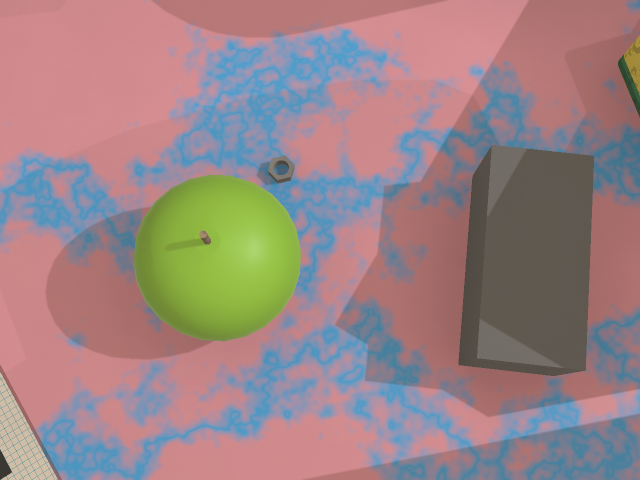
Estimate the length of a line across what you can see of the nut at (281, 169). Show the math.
True span ≈ 1.1 cm
Opposite edges: (272, 160), (290, 178)
Apparent span = √((290 - 272)² + (178 - 160)²) = 25 px
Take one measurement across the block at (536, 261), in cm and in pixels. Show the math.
True span ≈ 4.8 cm
Opposite edges: (466, 256), (589, 265)
Apparent span = √((589 - 466)² + (265 - 256)²) = 123 px
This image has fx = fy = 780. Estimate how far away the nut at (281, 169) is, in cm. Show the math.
Depth = focal length × true span / apparent span = 780 × 1.1 / 25 = 34.3 cm
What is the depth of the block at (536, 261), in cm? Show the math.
Depth = focal length × true span / apparent span = 780 × 4.8 / 123 = 30.4 cm
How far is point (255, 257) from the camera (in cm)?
26.4
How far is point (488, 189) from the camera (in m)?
0.284
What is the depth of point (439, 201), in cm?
32.2
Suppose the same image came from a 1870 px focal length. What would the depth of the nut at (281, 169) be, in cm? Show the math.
Depth = focal length × true span / apparent span = 1870 × 1.1 / 25 = 82.3 cm
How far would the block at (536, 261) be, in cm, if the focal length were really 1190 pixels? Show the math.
Depth = focal length × true span / apparent span = 1190 × 4.8 / 123 = 46.4 cm
